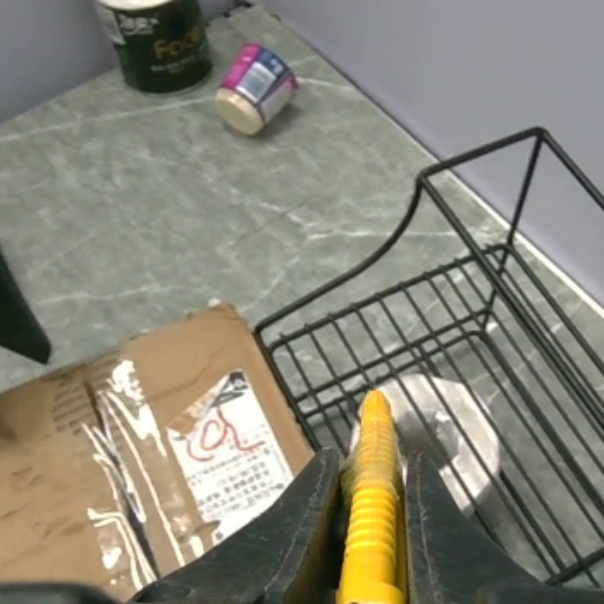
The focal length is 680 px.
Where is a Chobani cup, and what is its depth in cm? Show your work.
Location: (258, 86)
Edge pixels: (234, 126), (277, 56)
Apparent size = √((277 - 234)² + (126 - 56)²) = 82 px
True size ≈ 8.1 cm
Distance = focal length · true size / apparent size = 680 · 8.1 / 82 = 67.2 cm
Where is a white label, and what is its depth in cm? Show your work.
Location: (224, 444)
Edge pixels: (186, 476), (274, 433)
Apparent size = √((274 - 186)² + (476 - 433)²) = 98 px
True size ≈ 5.1 cm
Distance = focal length · true size / apparent size = 680 · 5.1 / 98 = 35.4 cm
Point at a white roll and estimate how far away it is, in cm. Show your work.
Location: (455, 431)
Edge pixels: (395, 379), (493, 476)
Apparent size = √((493 - 395)² + (476 - 379)²) = 138 px
True size ≈ 9.3 cm
Distance = focal length · true size / apparent size = 680 · 9.3 / 138 = 45.8 cm
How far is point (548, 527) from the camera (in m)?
0.538
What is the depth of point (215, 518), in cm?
34.3
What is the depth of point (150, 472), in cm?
35.2
